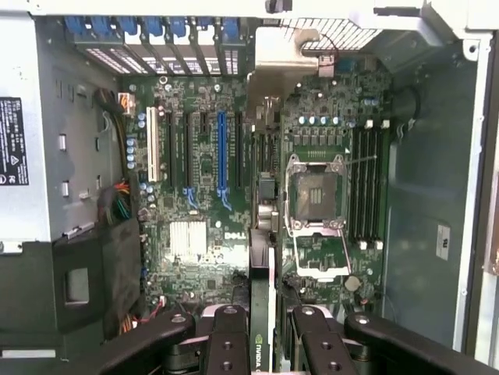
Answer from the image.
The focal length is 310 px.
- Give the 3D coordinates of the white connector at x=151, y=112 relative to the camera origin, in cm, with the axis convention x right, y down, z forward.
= [-11.2, -9.0, 35.3]
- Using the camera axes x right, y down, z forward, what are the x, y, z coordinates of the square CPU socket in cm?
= [8.2, 1.7, 38.2]
